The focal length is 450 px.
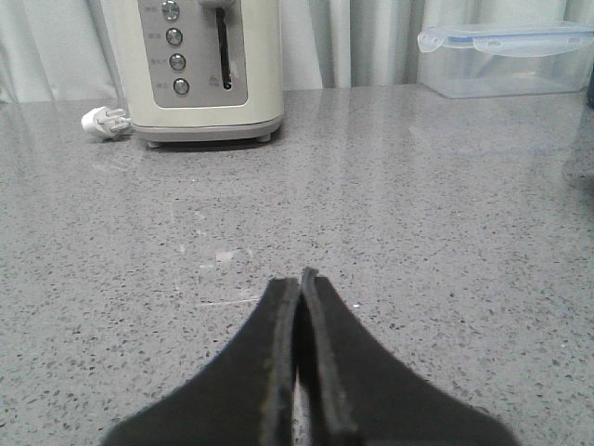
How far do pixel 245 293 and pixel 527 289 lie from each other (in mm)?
147

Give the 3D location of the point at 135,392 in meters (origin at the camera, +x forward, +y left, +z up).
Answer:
(0.186, 0.065, -0.077)

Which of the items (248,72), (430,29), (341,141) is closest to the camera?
(248,72)

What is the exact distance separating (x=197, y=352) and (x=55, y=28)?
56.5cm

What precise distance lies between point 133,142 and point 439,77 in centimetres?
39.4

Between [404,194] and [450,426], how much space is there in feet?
0.957

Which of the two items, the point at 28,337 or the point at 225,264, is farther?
the point at 225,264

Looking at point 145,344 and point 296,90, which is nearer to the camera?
point 145,344

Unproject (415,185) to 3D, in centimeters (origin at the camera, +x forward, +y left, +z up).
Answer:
(35.8, -9.2, 1.3)

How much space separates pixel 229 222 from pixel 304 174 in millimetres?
97

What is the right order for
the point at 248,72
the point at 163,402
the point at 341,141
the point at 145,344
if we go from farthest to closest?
1. the point at 341,141
2. the point at 248,72
3. the point at 145,344
4. the point at 163,402

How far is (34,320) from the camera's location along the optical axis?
0.227m

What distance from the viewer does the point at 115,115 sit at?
1.526ft

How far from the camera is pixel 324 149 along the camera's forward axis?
17.25 inches

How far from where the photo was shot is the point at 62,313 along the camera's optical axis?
23.1 centimetres

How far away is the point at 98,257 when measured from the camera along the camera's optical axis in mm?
276

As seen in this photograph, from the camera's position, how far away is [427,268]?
0.256 meters

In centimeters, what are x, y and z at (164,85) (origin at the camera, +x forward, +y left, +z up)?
(40.3, 11.7, 10.3)

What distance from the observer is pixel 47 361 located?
0.202 meters

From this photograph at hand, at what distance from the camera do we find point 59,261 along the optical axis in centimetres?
27.4

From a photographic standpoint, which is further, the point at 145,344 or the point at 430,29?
the point at 430,29

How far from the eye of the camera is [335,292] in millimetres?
110

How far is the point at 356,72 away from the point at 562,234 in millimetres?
473
